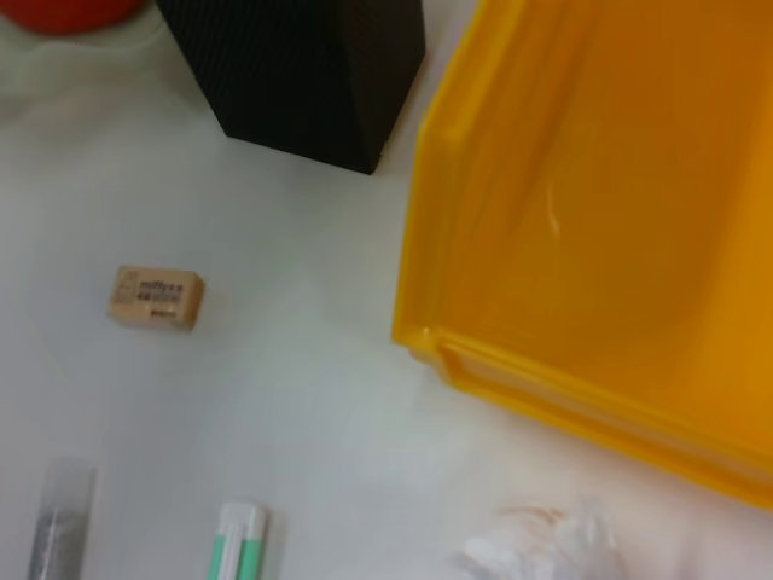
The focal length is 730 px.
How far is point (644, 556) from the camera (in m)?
0.24
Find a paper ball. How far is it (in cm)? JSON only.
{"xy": [544, 557], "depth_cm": 23.9}
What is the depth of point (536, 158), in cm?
29.5
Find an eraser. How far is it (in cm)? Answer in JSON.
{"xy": [155, 296], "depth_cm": 28.3}
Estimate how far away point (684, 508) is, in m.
0.25
